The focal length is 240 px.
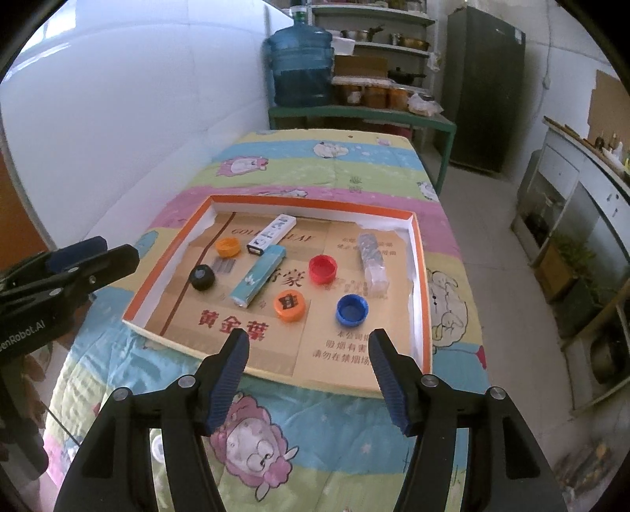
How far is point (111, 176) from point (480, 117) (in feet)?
7.245

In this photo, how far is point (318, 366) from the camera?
201 mm

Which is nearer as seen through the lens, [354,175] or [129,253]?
[129,253]

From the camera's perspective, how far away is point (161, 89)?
29.9cm

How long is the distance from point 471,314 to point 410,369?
0.202 meters

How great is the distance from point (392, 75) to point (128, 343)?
88.85 inches

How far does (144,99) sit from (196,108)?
17.7 centimetres

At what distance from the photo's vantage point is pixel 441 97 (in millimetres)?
1449

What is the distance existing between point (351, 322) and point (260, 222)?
0.198 meters

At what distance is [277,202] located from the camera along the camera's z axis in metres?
0.328

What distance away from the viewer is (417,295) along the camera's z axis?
0.233 m

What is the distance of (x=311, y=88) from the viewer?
817mm

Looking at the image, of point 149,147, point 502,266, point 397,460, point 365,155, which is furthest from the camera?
point 502,266

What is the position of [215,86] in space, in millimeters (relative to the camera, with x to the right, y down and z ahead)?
(-251, -478, 466)

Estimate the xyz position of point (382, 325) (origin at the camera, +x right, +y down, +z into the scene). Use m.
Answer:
(0.070, 0.054, 0.225)

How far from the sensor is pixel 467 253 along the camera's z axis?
3.296ft

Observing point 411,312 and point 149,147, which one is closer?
point 411,312

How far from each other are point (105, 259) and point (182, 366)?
13.7cm

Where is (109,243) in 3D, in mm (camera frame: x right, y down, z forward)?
(-312, -40, 279)

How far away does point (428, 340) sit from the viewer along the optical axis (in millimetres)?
182

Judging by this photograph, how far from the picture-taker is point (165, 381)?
18.8 cm

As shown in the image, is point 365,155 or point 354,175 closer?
point 354,175

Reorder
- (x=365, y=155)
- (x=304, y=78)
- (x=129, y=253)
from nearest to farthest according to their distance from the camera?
(x=129, y=253)
(x=365, y=155)
(x=304, y=78)
